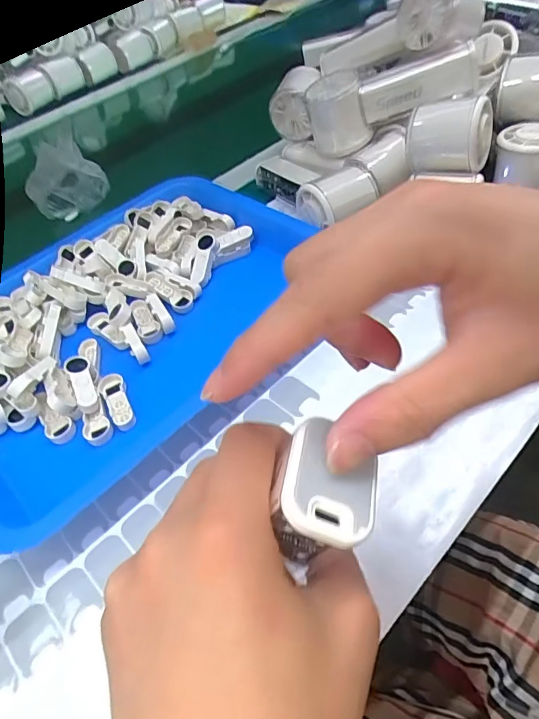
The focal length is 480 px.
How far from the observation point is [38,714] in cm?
23.7

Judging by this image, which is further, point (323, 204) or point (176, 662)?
point (323, 204)

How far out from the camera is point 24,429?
13.93 inches

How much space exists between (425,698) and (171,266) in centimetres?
45.0

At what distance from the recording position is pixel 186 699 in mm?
121

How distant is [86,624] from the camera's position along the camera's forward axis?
259 millimetres

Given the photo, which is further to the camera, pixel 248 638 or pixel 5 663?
pixel 5 663

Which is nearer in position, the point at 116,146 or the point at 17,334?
the point at 17,334

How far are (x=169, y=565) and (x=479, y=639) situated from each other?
1.232 ft

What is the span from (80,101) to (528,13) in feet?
2.374

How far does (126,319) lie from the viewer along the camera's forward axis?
1.280 feet

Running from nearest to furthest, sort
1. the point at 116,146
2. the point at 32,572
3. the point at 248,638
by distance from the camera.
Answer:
1. the point at 248,638
2. the point at 32,572
3. the point at 116,146

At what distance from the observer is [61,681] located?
0.800ft

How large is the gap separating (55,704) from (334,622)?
0.599ft

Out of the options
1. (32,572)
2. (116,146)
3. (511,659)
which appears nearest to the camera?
(32,572)

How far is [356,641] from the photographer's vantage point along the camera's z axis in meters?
0.143

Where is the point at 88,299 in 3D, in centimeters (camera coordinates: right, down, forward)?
(-15.8, -5.3, 41.9)

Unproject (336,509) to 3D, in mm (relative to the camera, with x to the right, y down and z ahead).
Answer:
(20, 45, 142)

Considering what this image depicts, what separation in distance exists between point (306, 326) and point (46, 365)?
0.945 ft

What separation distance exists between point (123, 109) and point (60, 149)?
43.1 cm

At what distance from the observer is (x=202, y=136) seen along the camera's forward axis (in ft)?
2.938

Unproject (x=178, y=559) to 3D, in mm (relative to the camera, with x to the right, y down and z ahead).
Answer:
(-26, 57, 137)

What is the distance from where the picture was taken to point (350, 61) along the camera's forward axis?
1.608 feet
